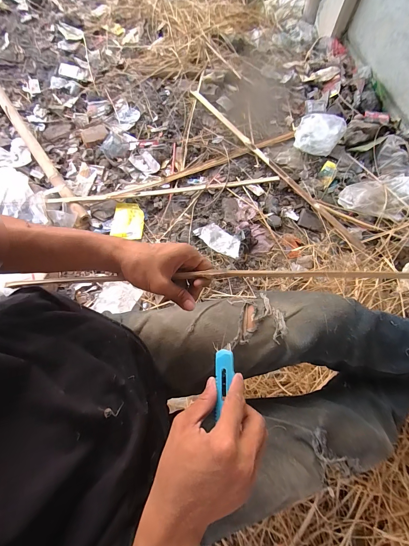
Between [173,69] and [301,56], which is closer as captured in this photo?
[173,69]

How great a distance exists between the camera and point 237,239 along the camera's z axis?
0.777 meters

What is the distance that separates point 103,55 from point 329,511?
1663 mm

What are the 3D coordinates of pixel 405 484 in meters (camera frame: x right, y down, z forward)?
(0.417, 0.438, 0.538)

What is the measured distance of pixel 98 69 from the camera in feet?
3.571

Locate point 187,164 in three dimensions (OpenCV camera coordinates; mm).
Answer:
(-61, -387, 958)

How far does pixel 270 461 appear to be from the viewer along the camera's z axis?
38.2 centimetres

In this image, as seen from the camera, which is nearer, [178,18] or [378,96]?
[378,96]

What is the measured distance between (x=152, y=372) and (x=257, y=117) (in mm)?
1025

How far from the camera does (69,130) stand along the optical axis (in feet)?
3.273

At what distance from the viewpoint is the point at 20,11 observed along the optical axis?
1.177 meters

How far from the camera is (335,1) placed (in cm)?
110.6

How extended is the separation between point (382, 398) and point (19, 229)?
639 mm

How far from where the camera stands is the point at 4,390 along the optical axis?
0.297 m

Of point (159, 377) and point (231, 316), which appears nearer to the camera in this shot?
point (159, 377)

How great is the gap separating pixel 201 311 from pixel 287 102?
3.368 ft

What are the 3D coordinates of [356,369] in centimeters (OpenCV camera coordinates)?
(27.6, 17.5, 47.6)

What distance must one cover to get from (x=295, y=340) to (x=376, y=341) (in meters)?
0.164

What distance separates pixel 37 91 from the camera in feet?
3.536

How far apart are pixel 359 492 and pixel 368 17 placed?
1.540 metres

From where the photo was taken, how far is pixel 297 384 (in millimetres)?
639

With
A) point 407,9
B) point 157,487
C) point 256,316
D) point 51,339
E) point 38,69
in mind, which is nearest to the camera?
point 157,487

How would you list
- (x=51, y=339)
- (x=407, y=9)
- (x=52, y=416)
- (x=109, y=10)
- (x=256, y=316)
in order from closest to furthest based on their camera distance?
(x=52, y=416), (x=51, y=339), (x=256, y=316), (x=407, y=9), (x=109, y=10)
